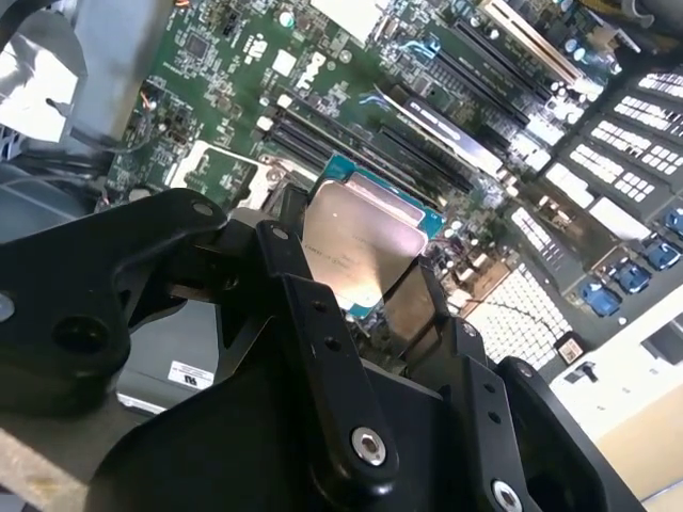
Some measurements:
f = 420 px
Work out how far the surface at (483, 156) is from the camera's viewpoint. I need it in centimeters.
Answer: 25.4 cm
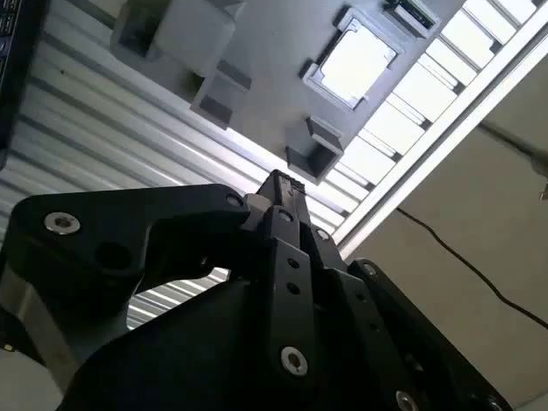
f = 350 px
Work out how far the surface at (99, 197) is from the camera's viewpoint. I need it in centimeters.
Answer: 8.2 cm
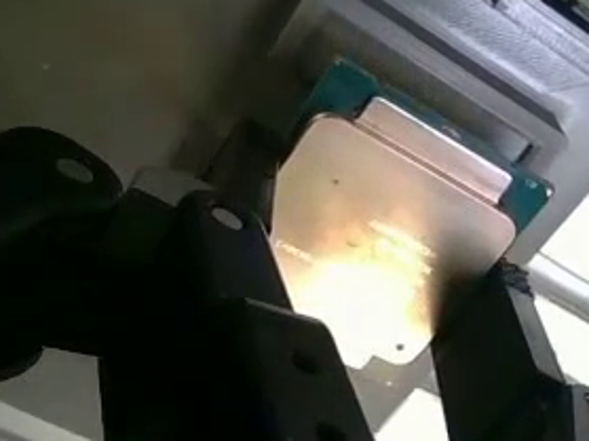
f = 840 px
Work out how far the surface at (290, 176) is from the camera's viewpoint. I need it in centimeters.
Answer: 14.2 cm
